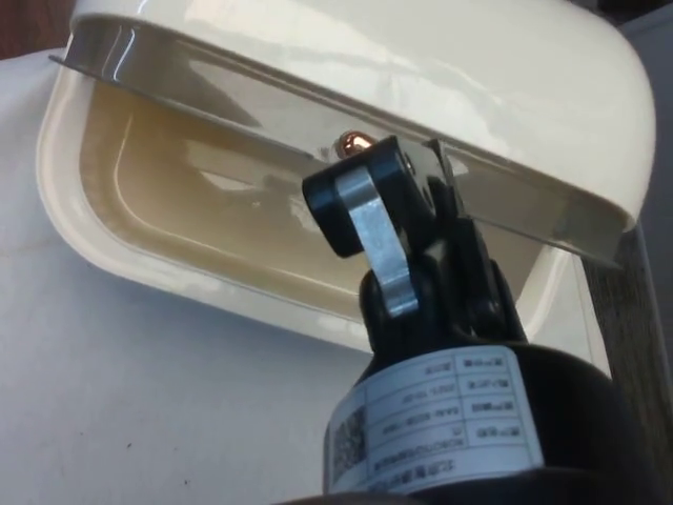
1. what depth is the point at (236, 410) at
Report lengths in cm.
roughly 55 cm
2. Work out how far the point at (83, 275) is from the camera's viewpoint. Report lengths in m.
roughly 0.52 m
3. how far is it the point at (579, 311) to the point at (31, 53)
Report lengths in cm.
roughly 52 cm
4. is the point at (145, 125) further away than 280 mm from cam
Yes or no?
yes
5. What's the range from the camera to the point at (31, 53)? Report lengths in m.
roughly 0.50 m
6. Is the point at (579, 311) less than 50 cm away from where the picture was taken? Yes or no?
no
